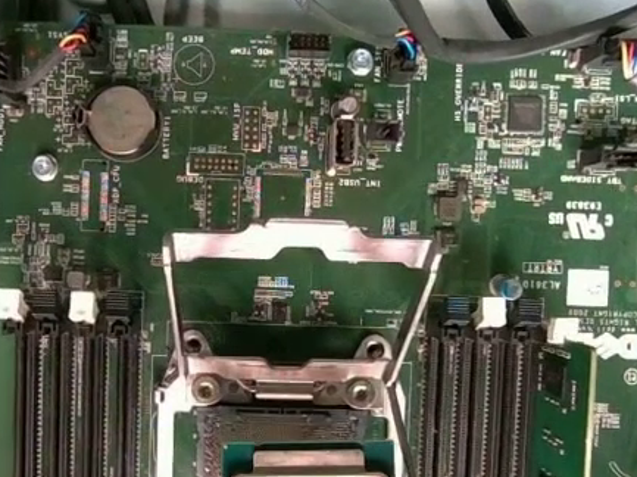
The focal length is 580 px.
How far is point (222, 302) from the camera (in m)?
0.179
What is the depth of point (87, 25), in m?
0.158
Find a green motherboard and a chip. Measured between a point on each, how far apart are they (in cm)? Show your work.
Green motherboard: pixel (555, 184), depth ≈ 18.0 cm
Chip: pixel (525, 108), depth ≈ 17.8 cm
Gap across the image ≈ 2.5 cm
Depth gap = 18.0 - 17.8 = 0.2 cm
Total distance = √(gap across the image² + depth gap²) = √(2.5² + 0.2²) = 2.5 cm
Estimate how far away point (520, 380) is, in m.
0.176
